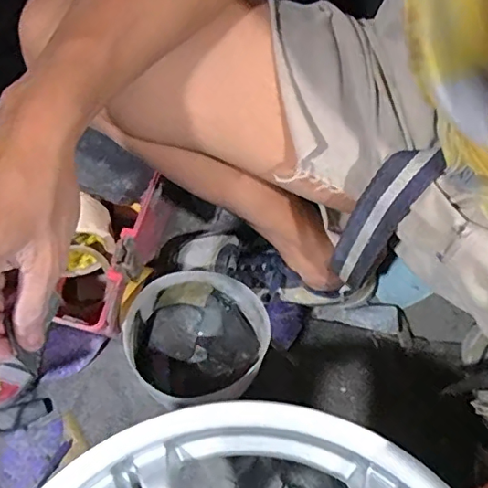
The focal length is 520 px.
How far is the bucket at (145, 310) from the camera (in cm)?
63.1
